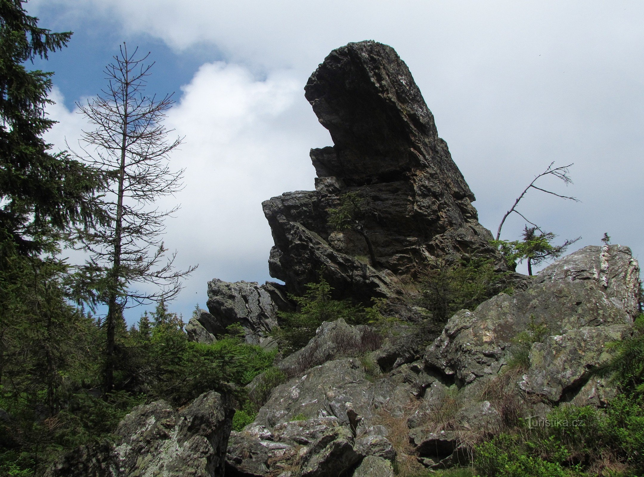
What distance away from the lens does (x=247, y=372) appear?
14266 mm

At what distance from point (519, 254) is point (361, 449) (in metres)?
16.9

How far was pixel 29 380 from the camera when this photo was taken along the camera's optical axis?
596cm

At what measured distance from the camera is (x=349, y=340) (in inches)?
491

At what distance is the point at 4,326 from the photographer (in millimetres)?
5379

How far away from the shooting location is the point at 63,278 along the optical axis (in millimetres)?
7289

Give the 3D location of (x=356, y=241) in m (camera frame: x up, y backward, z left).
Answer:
(-0.15, -23.00, -1.83)

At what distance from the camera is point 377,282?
20.9 meters

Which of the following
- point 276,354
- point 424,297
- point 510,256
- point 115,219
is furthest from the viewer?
point 510,256

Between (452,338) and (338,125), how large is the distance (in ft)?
58.8

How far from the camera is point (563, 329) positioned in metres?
7.77

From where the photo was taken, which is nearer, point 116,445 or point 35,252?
point 116,445

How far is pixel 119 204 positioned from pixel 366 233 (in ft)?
48.7

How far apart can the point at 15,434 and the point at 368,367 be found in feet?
24.5

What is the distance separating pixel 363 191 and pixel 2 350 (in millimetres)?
19821

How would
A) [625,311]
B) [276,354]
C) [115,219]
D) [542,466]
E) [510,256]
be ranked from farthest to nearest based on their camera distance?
[510,256]
[276,354]
[115,219]
[625,311]
[542,466]

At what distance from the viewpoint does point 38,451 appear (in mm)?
4523

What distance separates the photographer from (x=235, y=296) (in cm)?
2880

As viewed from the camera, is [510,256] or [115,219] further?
[510,256]

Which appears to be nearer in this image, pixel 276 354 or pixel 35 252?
pixel 35 252

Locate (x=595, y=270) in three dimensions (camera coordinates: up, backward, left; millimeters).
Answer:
(-677, -9070, -5786)

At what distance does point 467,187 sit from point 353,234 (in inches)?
303

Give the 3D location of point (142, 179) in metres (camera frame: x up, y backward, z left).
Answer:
(1.43, -10.35, 4.32)
